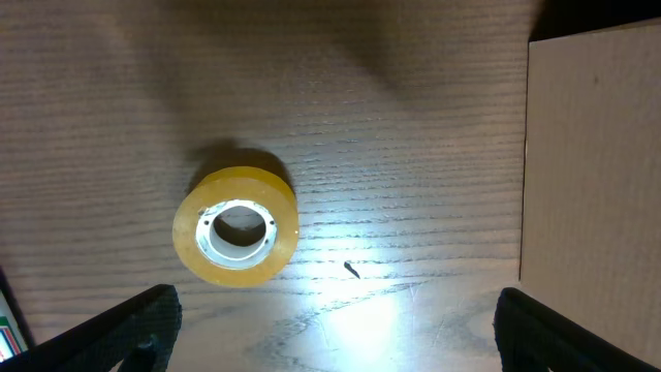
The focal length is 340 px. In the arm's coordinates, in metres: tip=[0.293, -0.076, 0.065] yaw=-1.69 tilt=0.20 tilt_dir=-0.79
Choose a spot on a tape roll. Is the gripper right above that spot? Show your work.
Tape roll: at (230, 265)
Where the gripper would land: (311, 208)
Error right in the picture ≈ -0.039 m
Error up in the picture ≈ -0.021 m
Picture right, in the arm's axes = (cos(yaw), sin(yaw)) = (cos(-1.69), sin(-1.69)) = (-0.119, -0.993)
Picture up, in the arm's axes = (-sin(yaw), cos(yaw)) = (0.993, -0.119)
Move = error right · picture right + error up · picture up = -0.039 · (-0.119, -0.993) + (-0.021) · (0.993, -0.119) = (-0.016, 0.041) m
Target = tip + move = (0.293, -0.076) + (-0.016, 0.041) = (0.277, -0.035) m
Length of the move = √((-0.016)² + 0.041²) = 0.044 m
Lined up (within 0.02 m)? 0.044 ≥ 0.02, so no
